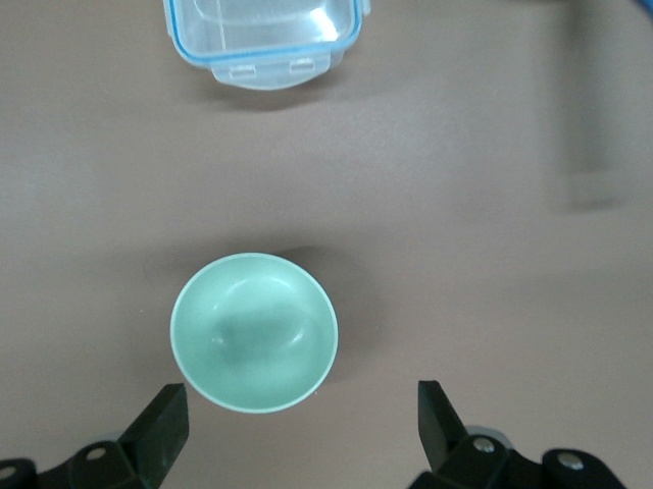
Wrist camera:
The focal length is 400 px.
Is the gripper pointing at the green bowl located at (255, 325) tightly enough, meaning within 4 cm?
No

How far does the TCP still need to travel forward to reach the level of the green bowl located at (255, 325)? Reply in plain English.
The approach-axis offset between the TCP and the green bowl located at (255, 325) is 19.5 cm.

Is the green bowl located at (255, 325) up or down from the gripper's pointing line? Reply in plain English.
For pointing at the green bowl located at (255, 325), the required vertical shift in the gripper frame is down.

